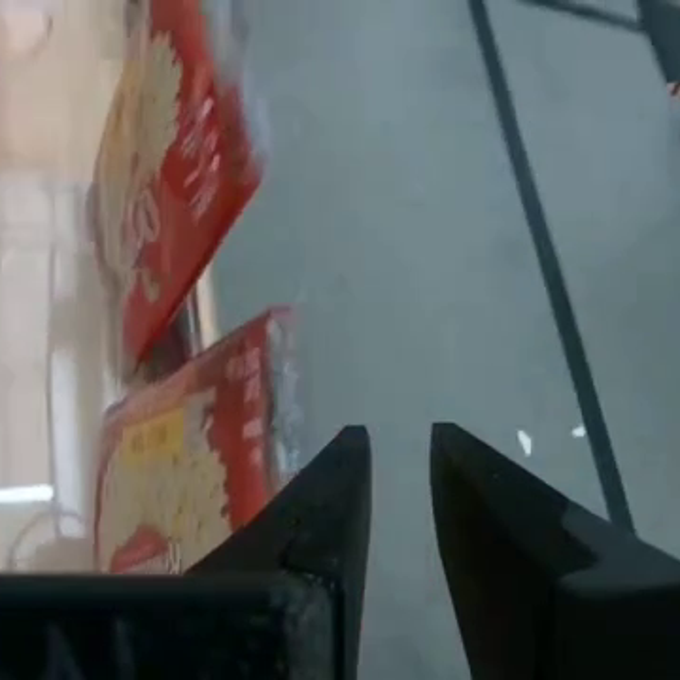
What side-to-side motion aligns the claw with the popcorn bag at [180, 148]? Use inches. Left: 2.2 in.
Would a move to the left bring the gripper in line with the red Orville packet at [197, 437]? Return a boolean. True
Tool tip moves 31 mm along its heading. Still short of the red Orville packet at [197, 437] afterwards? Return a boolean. True
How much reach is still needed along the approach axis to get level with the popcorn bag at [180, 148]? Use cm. Roughly 9.0 cm.
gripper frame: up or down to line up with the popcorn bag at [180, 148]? Up.
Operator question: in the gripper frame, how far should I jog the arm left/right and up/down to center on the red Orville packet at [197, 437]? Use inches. Left: 1.9 in, then down: 1.0 in.
